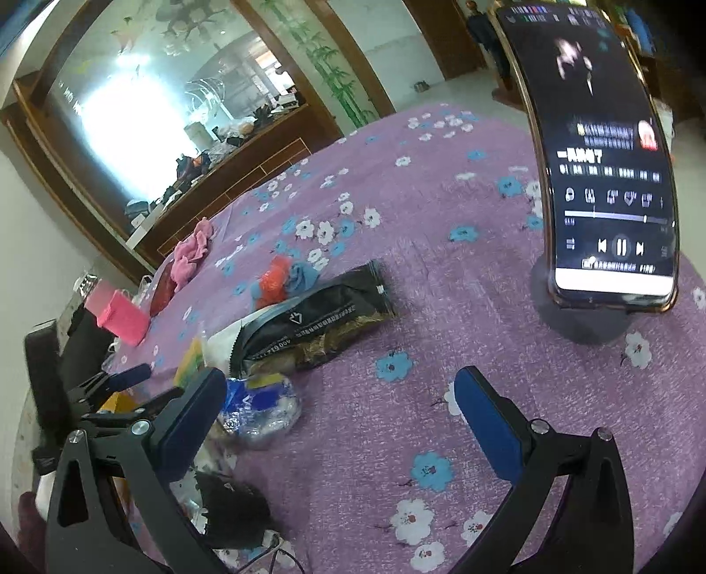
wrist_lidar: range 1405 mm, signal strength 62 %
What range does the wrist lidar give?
The wrist lidar gives a range of 1405 mm.
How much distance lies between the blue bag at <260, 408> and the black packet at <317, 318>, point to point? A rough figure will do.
3 inches.
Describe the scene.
A gripper reaches over a table with a flowered cloth, in what looks like a home. A dark packet, a pink container and other small items are on the left, and a phone is held up on the right. Behind the table are a large mirror and a cluttered wooden cabinet.
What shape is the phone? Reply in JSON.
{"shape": "rectangle with rounded corners"}
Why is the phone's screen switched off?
The phone's screen is actually on, showing what looks like a music player.
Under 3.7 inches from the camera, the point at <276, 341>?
No.
